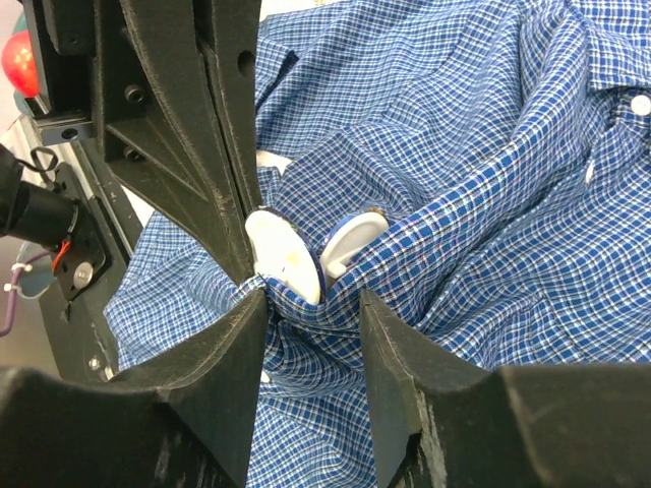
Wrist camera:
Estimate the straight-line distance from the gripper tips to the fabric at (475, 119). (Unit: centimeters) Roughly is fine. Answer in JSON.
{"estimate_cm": 20}
